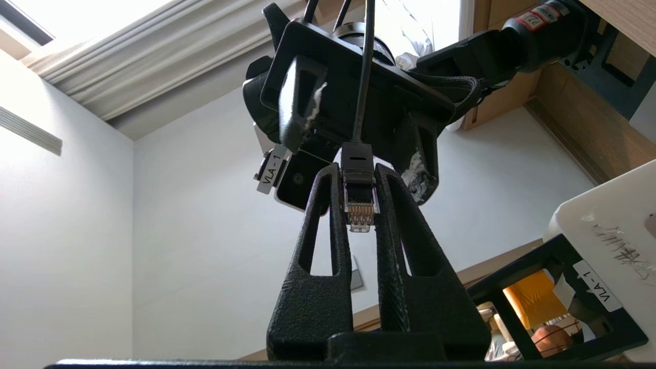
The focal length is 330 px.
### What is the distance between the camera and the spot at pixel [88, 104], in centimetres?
223.2 centimetres.

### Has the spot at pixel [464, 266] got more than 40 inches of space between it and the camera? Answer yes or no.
yes

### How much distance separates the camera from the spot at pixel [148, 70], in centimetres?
About 221.8 centimetres.

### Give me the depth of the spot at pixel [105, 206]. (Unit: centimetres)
Its depth is about 207.1 centimetres.

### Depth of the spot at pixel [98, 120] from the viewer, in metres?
Looks like 2.287 metres.

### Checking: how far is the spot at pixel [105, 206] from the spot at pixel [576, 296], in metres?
Straight line: 2.417 metres.

